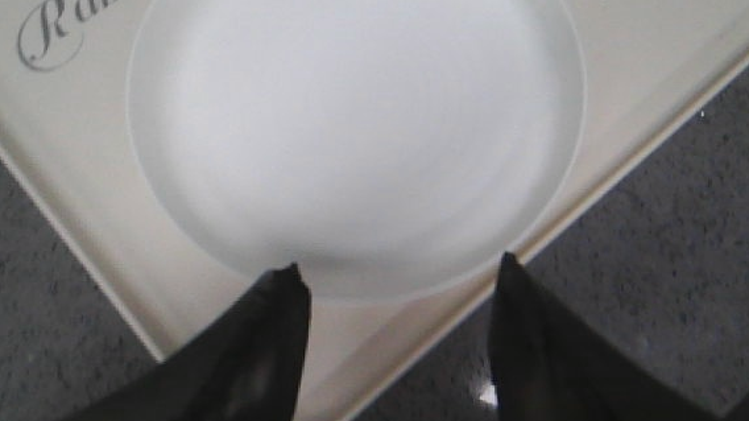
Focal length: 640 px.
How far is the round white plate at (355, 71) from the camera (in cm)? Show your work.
Real size ≈ 18.1 cm
Opposite edges: (144, 22), (570, 161)
Size in pixels = √((570 - 144)² + (161 - 22)²) = 448 px
Distance from the camera = focal length · real size / size in pixels = 640 · 18.1 / 448 = 25.9 cm
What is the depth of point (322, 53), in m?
0.28
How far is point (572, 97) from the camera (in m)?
0.26
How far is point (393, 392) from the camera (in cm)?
24.6
